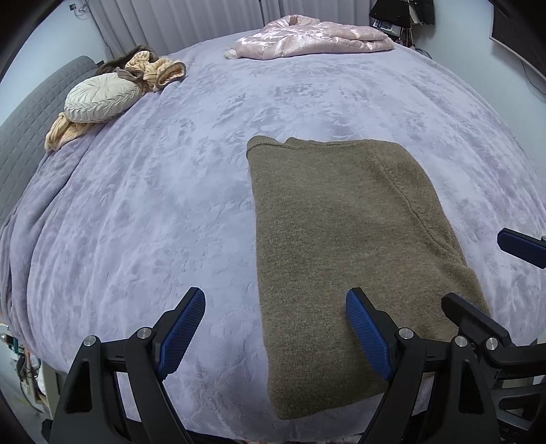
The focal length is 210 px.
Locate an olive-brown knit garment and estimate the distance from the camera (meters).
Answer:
[341,246], 0.161 meters

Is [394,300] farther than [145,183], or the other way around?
[145,183]

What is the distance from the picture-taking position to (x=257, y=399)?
0.14 meters

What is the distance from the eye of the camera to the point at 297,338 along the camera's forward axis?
123 mm

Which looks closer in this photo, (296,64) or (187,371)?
(187,371)

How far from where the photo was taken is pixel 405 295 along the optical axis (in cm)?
13.3

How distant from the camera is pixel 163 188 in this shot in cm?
28.9

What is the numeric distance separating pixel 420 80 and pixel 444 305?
1.983ft

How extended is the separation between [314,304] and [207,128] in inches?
14.24

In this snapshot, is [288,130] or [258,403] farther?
[288,130]

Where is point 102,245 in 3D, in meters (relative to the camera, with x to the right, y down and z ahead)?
(-0.276, 0.020, 0.253)

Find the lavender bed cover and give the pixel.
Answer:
(154, 205)

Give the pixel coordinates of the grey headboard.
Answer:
(31, 120)

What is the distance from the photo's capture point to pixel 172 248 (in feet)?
0.76

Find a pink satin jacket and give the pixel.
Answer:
(307, 38)

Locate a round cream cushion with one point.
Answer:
(102, 99)

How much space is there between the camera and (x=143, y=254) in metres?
0.23

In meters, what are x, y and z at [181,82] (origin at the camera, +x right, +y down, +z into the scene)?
(-0.317, -0.513, 0.532)

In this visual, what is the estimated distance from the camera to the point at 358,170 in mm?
205

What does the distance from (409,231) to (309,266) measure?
99 mm

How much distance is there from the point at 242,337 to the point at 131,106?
2.819 ft

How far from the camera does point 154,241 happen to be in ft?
0.79
